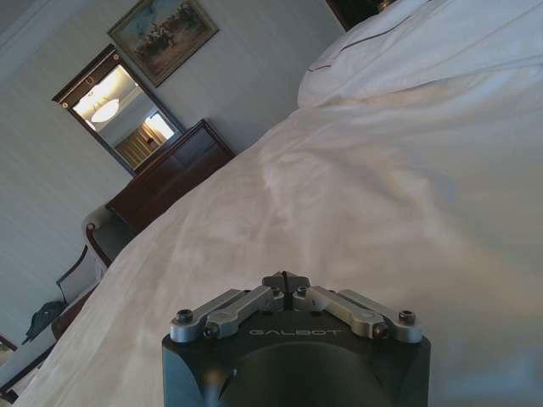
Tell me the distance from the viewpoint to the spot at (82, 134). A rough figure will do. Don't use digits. three hundred eight centimetres
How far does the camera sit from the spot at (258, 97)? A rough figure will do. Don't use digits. three hundred seventeen centimetres
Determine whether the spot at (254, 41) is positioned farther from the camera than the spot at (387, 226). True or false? true
